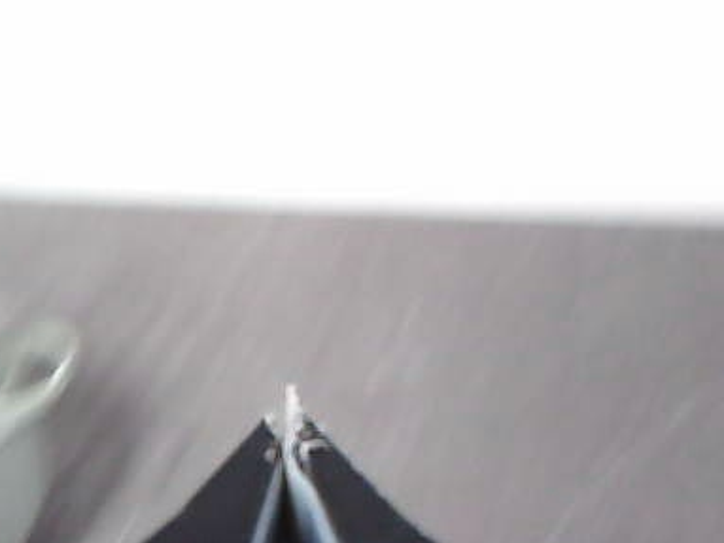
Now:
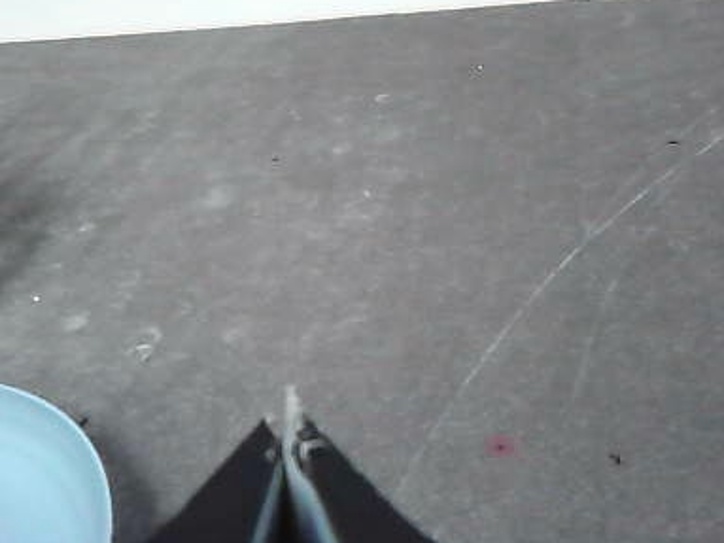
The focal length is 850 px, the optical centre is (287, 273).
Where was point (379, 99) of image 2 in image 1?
[411, 316]
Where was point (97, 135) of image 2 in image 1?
[170, 330]
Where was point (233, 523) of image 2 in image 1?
on the gripper
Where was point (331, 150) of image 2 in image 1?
[370, 375]
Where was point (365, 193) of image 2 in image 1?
[398, 433]
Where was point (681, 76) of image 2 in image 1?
[668, 325]
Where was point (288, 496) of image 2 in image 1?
on the gripper
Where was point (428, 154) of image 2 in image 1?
[451, 391]
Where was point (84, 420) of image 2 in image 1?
out of view
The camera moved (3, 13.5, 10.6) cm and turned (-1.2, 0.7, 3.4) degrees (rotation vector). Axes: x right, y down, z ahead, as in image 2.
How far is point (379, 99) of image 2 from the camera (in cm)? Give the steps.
Same point in image 1: (411, 316)
Lens distortion: small
With the camera's turn undone = (411, 316) rotated by (1.2, -0.7, -3.4) degrees = (402, 291)
Parallax in y = 291 − 99 = 192 px
Pixels from centre = 291 − 273 = 18 px
Depth = (focal length × move down − pixels from centre × move ahead) ÷ parallax = (850 × 13.5 − 18 × 10.6) ÷ 192 = (11475 − 190.8) ÷ 192 = 11284.2 ÷ 192 = 58.8 cm
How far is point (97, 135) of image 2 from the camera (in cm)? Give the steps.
Same point in image 1: (170, 330)
Lens distortion: small
With the camera's turn undone = (170, 330) rotated by (1.2, -0.7, -3.4) degrees = (163, 319)
Parallax in y = 319 − 135 = 184 px
Pixels from centre = 319 − 273 = 46 px
Depth = (focal length × move down − pixels from centre × move ahead) ÷ parallax = (850 × 13.5 − 46 × 10.6) ÷ 184 = (11475 − 487.6) ÷ 184 = 10987.4 ÷ 184 = 59.7 cm
